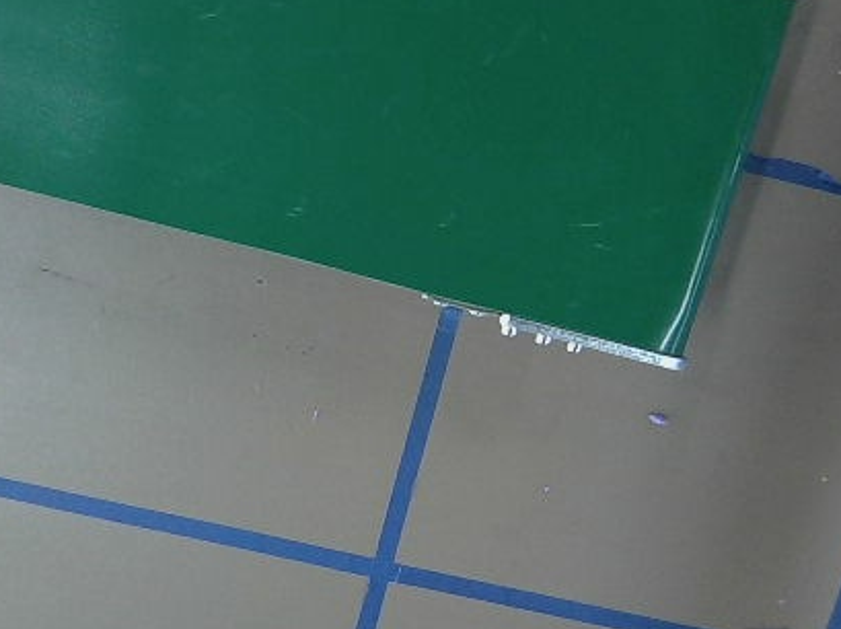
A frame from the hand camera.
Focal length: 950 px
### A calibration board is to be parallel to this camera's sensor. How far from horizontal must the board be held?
12°.

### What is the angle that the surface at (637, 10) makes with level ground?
2°.

